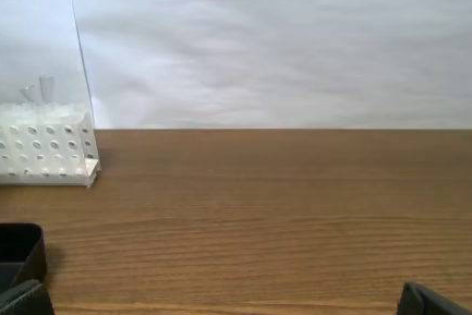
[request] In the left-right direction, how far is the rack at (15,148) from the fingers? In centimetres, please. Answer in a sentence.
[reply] Centering the tool tip on the rack at (15,148) calls for a sideways translation of 26.7 centimetres to the left.
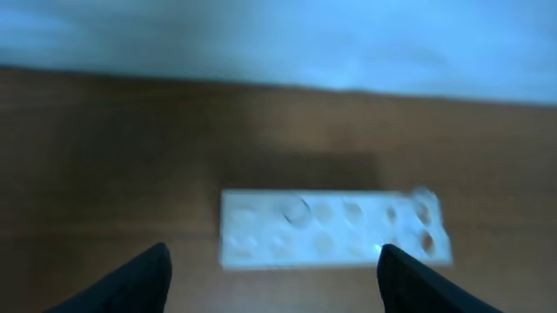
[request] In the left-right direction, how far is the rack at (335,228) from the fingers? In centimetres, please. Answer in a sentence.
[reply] Centering the tool tip on the rack at (335,228) calls for a sideways translation of 4.2 centimetres to the right.
